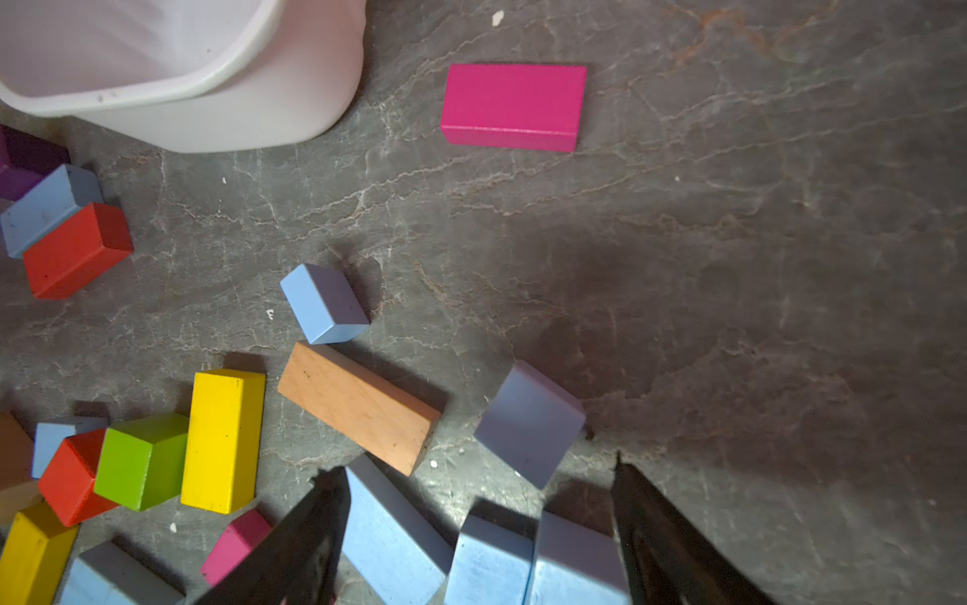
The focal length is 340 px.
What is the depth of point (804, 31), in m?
0.137
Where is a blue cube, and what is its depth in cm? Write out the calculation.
Location: (324, 303)
Endpoints: (296, 317), (351, 288)
Size in the image = √((351 − 296)² + (317 − 288)²) = 62 px
Real size ≈ 2.7 cm
Depth = focal length × real size / size in the image = 340 × 2.7 / 62 = 14.8 cm
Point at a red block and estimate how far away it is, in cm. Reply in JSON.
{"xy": [88, 244], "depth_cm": 19.3}
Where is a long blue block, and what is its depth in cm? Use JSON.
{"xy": [495, 553], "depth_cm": 13.4}
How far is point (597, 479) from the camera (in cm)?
14.2
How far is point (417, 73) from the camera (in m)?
0.173
